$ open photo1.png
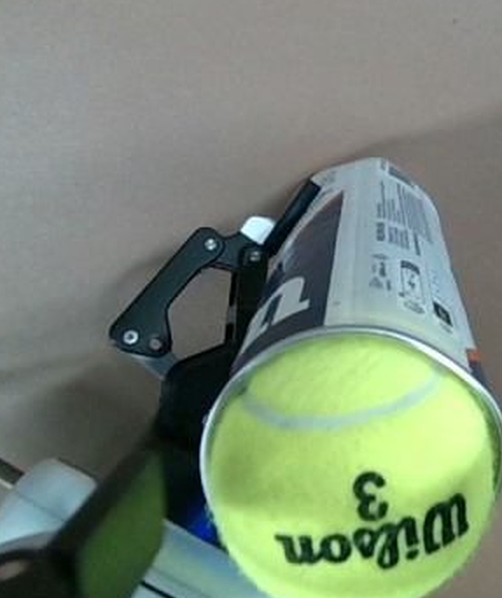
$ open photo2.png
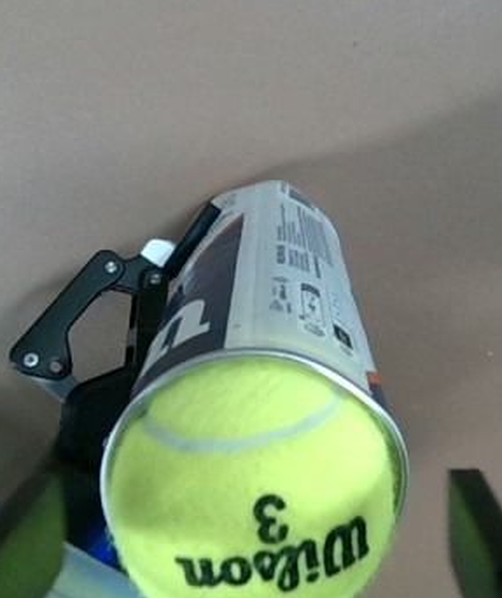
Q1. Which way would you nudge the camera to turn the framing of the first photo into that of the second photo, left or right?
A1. right

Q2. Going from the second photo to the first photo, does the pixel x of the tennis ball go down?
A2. no

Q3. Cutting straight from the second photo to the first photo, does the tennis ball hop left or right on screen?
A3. right

